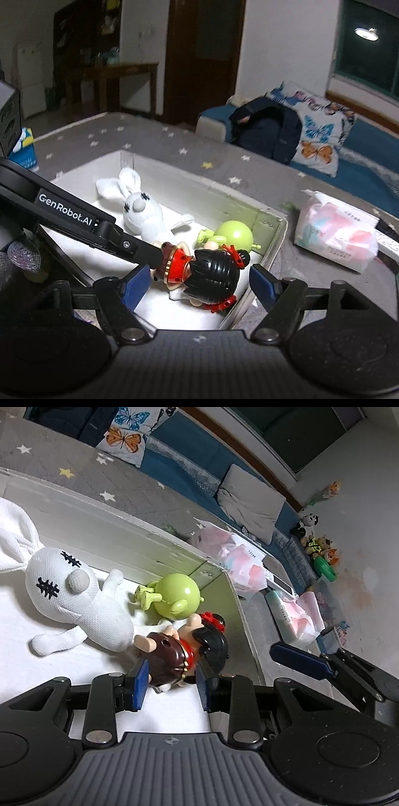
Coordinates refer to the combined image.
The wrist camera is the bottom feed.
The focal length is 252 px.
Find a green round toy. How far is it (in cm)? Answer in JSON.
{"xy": [176, 594], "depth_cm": 24.8}
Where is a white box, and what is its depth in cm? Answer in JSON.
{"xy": [90, 511], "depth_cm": 20.1}
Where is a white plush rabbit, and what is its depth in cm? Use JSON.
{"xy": [76, 599], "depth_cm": 17.2}
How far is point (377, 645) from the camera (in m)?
1.52
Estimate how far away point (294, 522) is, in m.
2.22
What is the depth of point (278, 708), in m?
0.08
